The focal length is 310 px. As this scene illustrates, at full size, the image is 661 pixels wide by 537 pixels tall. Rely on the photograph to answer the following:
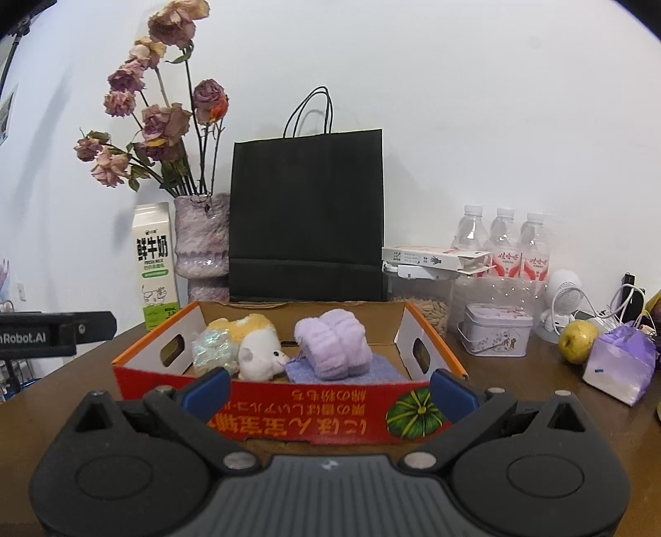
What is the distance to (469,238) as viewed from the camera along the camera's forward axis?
1.562ft

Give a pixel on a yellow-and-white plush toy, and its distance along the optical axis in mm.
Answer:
[256,345], 354 mm

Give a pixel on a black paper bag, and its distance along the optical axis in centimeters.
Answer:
[308,215], 44.7 centimeters

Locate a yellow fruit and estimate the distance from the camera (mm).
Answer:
[578, 335], 339 mm

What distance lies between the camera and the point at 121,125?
1.915 feet

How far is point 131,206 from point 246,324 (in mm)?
534

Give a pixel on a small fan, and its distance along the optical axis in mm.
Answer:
(564,298), 425 mm

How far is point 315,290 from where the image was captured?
0.471 metres

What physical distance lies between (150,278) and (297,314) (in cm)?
28.0

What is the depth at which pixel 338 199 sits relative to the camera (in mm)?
428

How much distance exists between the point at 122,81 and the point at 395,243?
55.0 centimetres

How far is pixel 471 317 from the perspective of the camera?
426mm

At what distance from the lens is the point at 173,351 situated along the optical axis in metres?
0.348

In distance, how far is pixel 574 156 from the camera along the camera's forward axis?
1.353 feet

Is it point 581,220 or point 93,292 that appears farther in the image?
point 93,292

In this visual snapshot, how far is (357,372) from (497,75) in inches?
23.21

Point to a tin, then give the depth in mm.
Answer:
(496, 329), 402 mm

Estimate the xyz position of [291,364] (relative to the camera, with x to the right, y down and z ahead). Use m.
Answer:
(-0.044, 0.074, 0.338)

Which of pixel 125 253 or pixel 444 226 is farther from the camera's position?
pixel 125 253

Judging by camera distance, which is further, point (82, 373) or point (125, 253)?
point (125, 253)

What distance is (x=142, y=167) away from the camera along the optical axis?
43.5cm

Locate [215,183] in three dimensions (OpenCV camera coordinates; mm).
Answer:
(-242, -239, 578)

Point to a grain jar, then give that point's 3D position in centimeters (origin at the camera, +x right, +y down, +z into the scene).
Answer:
(426,302), at (14.5, 0.6, 45.4)
